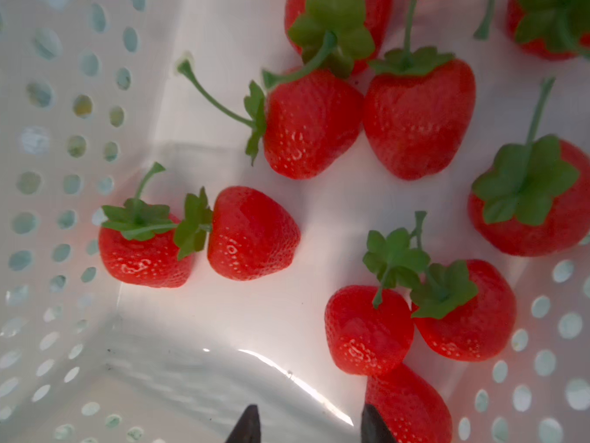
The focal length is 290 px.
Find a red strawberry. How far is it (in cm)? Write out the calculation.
Pixel: (368, 334)
Endpoints: (326, 330), (413, 330)
Span in the image = 413 - 326 = 87 px
Real span ≈ 3.6 cm
Depth = focal length * real span / span in the image = 290 * 3.6 / 87 = 12.0 cm
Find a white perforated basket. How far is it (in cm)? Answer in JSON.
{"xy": [44, 102], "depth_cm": 10.1}
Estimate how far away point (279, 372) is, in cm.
16.2
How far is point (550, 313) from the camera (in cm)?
10.6
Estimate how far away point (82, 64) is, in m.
0.11
